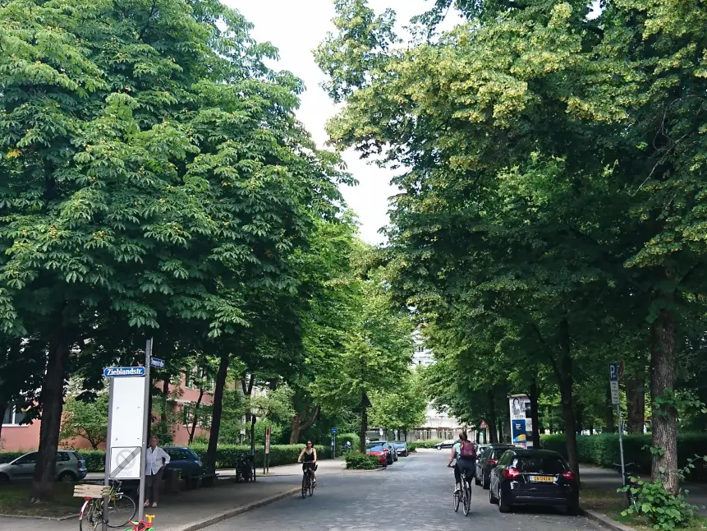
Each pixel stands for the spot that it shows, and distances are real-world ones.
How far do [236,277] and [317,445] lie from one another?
45793 mm

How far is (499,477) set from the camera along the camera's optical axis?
19.6 meters

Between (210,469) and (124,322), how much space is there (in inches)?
455

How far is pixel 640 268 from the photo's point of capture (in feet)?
48.6

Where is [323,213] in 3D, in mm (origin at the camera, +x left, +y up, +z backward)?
(704, 1249, -18965)

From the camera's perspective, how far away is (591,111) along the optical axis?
1201 centimetres

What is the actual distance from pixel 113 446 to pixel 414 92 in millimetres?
8333

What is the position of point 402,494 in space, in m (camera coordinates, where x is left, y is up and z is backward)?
(-1.63, -7.54, -25.27)

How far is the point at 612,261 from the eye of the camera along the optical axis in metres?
15.6

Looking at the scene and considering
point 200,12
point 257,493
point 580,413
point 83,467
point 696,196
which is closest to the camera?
point 696,196

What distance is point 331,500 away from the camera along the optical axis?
22.5 metres

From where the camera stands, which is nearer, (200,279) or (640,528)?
(640,528)

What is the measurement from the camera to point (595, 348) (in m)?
23.2

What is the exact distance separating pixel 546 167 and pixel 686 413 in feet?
20.8

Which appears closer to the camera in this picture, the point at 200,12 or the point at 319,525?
the point at 319,525

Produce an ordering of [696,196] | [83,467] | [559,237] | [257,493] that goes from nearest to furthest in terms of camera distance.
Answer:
[696,196]
[559,237]
[257,493]
[83,467]

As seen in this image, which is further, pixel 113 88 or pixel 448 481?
pixel 448 481

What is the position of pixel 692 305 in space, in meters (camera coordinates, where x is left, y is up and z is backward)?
(-7.31, -0.86, -16.47)

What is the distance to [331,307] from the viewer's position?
2399cm

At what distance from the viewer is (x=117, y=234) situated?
14.9 m

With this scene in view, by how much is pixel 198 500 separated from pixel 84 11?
12.8 m

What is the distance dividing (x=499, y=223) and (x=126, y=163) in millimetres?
7213

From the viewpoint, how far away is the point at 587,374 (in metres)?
29.0
